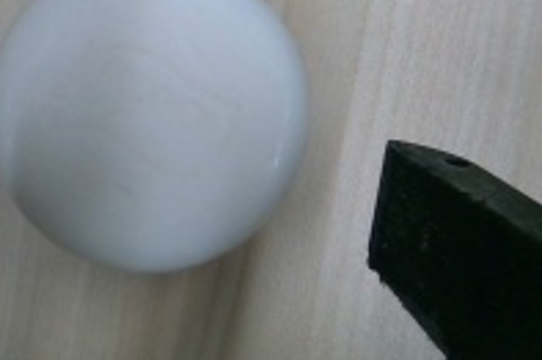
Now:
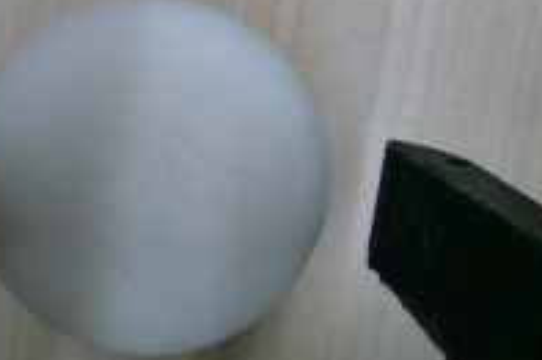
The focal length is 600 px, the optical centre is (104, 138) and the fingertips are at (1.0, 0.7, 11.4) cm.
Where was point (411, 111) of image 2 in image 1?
[390, 77]
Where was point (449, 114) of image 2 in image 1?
[424, 80]
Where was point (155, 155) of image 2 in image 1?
[154, 85]
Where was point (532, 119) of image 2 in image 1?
[499, 87]
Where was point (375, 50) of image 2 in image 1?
[358, 20]
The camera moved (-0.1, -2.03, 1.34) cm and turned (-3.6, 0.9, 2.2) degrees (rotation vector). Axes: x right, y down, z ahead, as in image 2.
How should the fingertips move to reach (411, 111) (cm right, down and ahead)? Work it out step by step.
Match in image 1: (390, 77)
Lens distortion: small
Without the rotation = (390, 77) rotated by (3.6, -0.9, -2.2) degrees = (378, 28)
Shift in y = 28 - 111 = -83 px
Pixels from centre = 28 - 138 = -110 px
Depth = (focal length * move down - pixels from centre * move ahead) / shift = (600 * (-2.03) - (-110) * 1.34) / (-83) = (-1218 - (-147.4)) / (-83) = -1070.6 / (-83) = 12.9 cm
Right of the camera = (x - centre x) * depth / focal length = (411 - 104) * 12.9 / 600 = 6.6 cm
Down from the camera = (y - centre y) * depth / focal length = (111 - 138) * 12.9 / 600 = -0.6 cm
Offset = (right, down, depth) - fingertips = (6.6, -0.6, 12.9) - (1.0, 0.7, 11.4) = (5.6, -1.3, 1.5) cm
Would closing now pinch that exact spot? no
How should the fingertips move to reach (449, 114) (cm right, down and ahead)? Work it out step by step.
Match in image 1: (424, 80)
Lens distortion: small
Without the rotation = (424, 80) rotated by (3.6, -0.9, -2.2) degrees = (412, 30)
Shift in y = 30 - 114 = -84 px
Pixels from centre = 30 - 138 = -108 px
Depth = (focal length * move down - pixels from centre * move ahead) / shift = (600 * (-2.03) - (-108) * 1.34) / (-84) = (-1218 - (-144.72)) / (-84) = -1073.28 / (-84) = 12.8 cm
Right of the camera = (x - centre x) * depth / focal length = (449 - 104) * 12.8 / 600 = 7.4 cm
Down from the camera = (y - centre y) * depth / focal length = (114 - 138) * 12.8 / 600 = -0.5 cm
Offset = (right, down, depth) - fingertips = (7.4, -0.5, 12.8) - (1.0, 0.7, 11.4) = (6.4, -1.2, 1.4) cm
Would closing now pinch that exact spot? no
